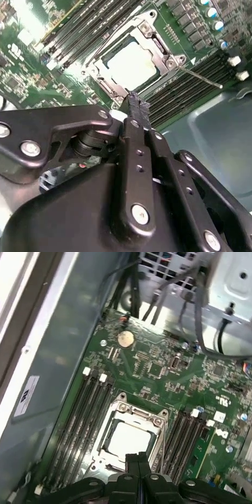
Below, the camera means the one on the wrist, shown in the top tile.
the thin locking lever near (204, 77) depth value = 24.0 centimetres
the cpu near (131, 62) depth estimate = 22.7 centimetres
distant one of the cover near (147, 19), the spot at (101, 175) = The cover near (147, 19)
the spot at (156, 196)-to-spot at (87, 11) depth gap = 12.1 centimetres
distance between the cover near (147, 19) and the cpu near (131, 62) = 4.4 centimetres
